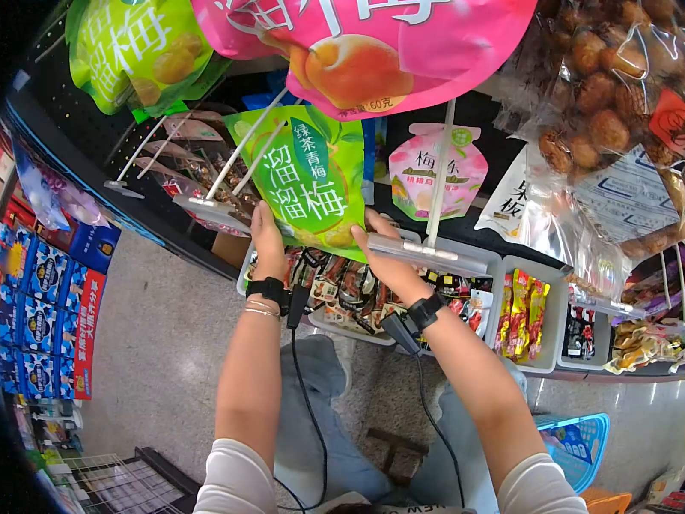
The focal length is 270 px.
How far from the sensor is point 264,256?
0.400m

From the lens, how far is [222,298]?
95.2cm

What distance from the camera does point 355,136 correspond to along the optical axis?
10.65 inches

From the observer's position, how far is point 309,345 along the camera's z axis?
0.546 meters

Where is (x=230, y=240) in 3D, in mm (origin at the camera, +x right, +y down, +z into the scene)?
(-303, -43, 666)

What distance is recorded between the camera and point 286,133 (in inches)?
11.95

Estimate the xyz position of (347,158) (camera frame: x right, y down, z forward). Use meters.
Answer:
(0.004, -0.116, 0.298)

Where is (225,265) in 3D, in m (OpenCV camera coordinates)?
(-0.330, 0.024, 0.690)

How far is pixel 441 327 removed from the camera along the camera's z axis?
318 millimetres

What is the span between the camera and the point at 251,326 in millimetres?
336

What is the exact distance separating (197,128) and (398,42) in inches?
15.36

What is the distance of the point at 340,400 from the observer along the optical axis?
2.548 feet

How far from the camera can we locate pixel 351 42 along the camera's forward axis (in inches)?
2.69

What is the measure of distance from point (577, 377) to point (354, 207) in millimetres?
956

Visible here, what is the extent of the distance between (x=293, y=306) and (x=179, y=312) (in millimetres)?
824
